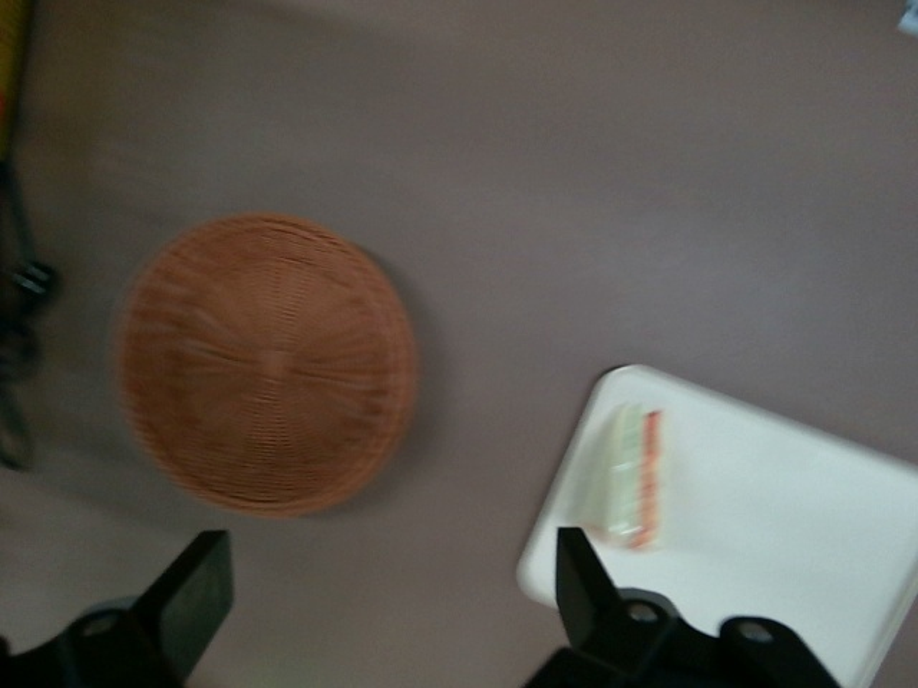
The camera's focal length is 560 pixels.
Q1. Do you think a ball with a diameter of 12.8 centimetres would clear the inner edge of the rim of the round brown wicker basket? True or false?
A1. True.

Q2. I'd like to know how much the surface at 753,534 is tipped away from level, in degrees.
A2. About 0°.

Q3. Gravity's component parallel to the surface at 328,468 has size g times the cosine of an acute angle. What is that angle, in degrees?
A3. About 45°.

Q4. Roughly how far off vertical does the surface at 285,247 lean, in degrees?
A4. About 37°.

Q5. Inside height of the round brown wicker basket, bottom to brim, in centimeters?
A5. About 4.5 centimetres.

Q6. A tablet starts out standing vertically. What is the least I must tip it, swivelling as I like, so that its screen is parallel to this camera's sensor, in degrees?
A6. About 84°.

